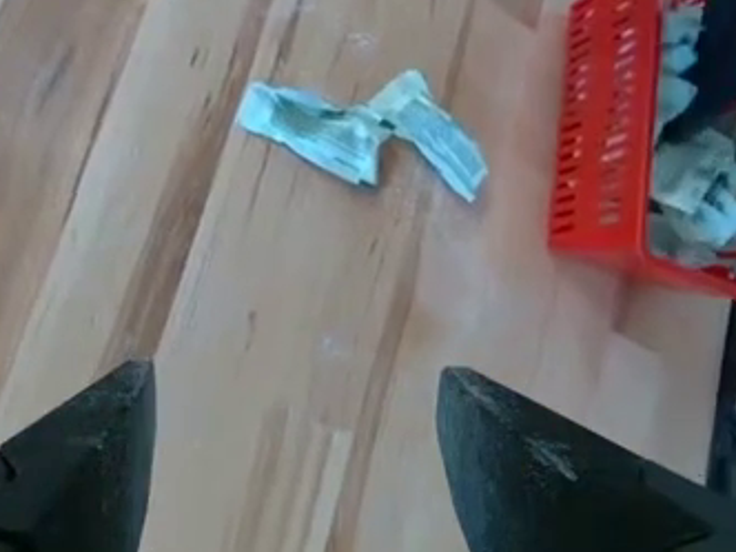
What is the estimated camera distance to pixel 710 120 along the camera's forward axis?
0.33 m

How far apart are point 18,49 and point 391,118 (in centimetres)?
14.6

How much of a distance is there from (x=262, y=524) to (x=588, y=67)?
251mm

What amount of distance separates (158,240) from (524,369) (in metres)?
0.18

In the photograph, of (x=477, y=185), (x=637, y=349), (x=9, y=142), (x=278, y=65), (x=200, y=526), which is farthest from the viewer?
(x=637, y=349)

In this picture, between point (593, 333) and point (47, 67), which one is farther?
point (593, 333)

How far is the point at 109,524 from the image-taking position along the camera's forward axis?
0.08 m

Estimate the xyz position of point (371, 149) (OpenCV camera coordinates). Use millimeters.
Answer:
(0, -50, 287)

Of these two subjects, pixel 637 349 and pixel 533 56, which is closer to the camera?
pixel 533 56

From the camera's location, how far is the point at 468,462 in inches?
3.98

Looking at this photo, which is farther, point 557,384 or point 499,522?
point 557,384

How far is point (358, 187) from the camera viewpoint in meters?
0.29

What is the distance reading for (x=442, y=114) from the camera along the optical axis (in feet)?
1.01

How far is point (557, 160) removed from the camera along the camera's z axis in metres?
0.36

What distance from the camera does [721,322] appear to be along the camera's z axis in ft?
1.42

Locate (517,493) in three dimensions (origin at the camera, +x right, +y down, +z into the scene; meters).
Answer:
(0.017, 0.026, 0.088)

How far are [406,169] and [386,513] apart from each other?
0.14m

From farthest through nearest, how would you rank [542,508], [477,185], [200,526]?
[477,185]
[200,526]
[542,508]

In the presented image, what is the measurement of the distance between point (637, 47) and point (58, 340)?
0.868 ft

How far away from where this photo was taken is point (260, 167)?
0.871ft

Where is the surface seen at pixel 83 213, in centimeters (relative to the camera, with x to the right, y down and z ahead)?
(-9.3, -2.0, 22.3)

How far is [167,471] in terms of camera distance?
0.769 ft

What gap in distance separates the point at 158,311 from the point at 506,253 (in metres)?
0.17
